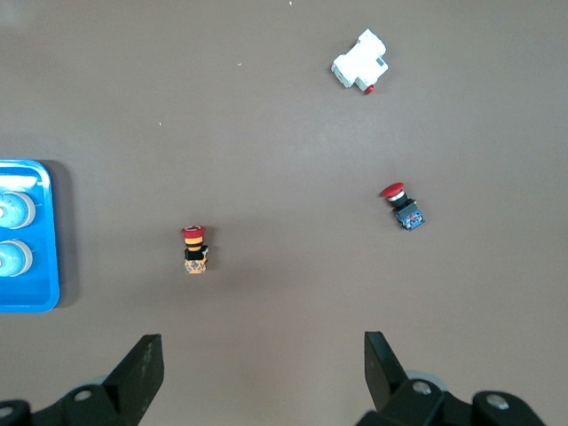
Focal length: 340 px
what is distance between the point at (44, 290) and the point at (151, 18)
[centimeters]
51.1
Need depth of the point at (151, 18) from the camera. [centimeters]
56.1
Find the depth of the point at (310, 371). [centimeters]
63.6
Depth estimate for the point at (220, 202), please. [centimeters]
59.7
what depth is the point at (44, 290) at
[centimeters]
61.3
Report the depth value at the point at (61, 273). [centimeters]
61.3
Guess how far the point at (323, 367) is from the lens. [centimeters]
63.5
